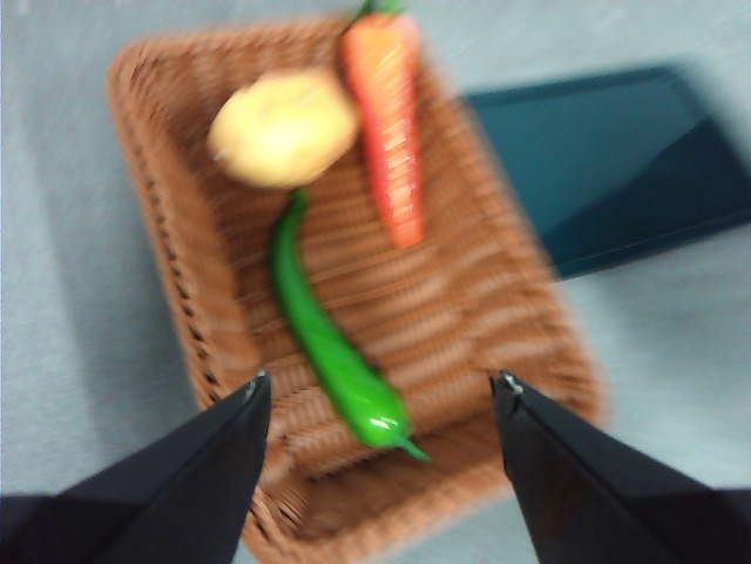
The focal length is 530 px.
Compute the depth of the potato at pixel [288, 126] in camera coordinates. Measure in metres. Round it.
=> 0.30 metres
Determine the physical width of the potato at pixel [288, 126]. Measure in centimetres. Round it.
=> 6 centimetres
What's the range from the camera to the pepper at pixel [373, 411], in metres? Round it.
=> 0.27 metres
